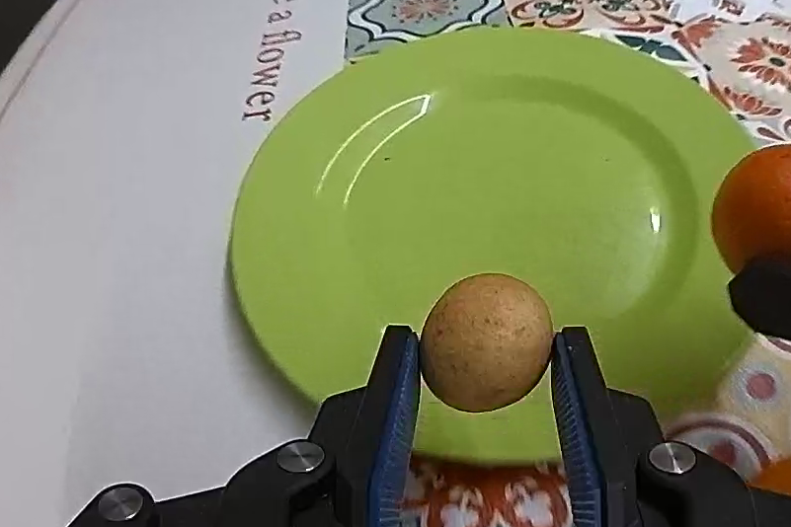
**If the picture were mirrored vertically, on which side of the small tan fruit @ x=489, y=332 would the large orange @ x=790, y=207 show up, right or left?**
right

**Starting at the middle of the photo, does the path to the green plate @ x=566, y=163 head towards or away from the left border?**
away from

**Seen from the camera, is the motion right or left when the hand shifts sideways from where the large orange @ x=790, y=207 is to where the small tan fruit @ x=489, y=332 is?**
left

